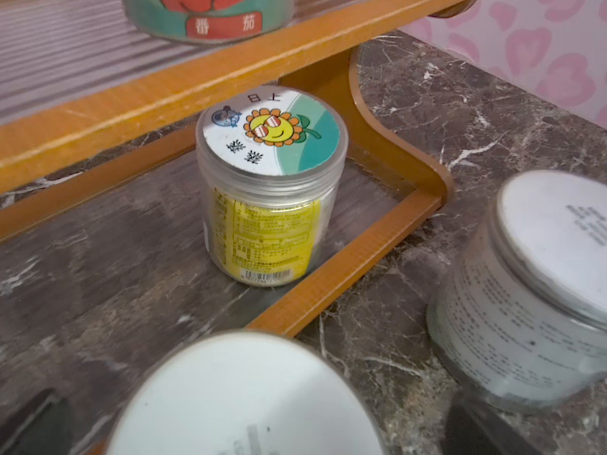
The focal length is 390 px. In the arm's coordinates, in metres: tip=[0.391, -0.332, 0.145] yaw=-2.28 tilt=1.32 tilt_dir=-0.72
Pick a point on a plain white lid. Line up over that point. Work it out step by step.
Plain white lid: at (241, 379)
Where the gripper would land: (252, 447)
Error right in the picture ≈ -0.004 m
Error up in the picture ≈ 0.018 m
Picture right, in the arm's axes = (cos(yaw), sin(yaw)) = (cos(-2.28), sin(-2.28)) = (-0.651, -0.759)
Picture up, in the arm's axes = (-sin(yaw), cos(yaw)) = (0.759, -0.651)
Move = error right * picture right + error up * picture up = -0.004 * (-0.651, -0.759) + 0.018 * (0.759, -0.651) = (0.016, -0.009) m
New position = tip + move = (0.391, -0.332) + (0.016, -0.009) = (0.407, -0.341) m
Distance to move = sqrt(0.016^2 + (-0.009)^2) = 0.018 m
Already lined up (within 0.02 m)? 0.018 < 0.02, so yes
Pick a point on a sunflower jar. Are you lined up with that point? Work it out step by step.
Sunflower jar: at (272, 139)
Where the gripper would land: (252, 447)
Error right in the picture ≈ 0.010 m
Error up in the picture ≈ 0.131 m
Picture right, in the arm's axes = (cos(yaw), sin(yaw)) = (cos(-2.28), sin(-2.28)) = (-0.651, -0.759)
Picture up, in the arm's axes = (-sin(yaw), cos(yaw)) = (0.759, -0.651)
Move = error right * picture right + error up * picture up = 0.010 * (-0.651, -0.759) + 0.131 * (0.759, -0.651) = (0.093, -0.093) m
New position = tip + move = (0.391, -0.332) + (0.093, -0.093) = (0.484, -0.425) m
Distance to move = sqrt(0.093^2 + (-0.093)^2) = 0.132 m
Lined up (within 0.02 m)? 0.132 >= 0.02, so no
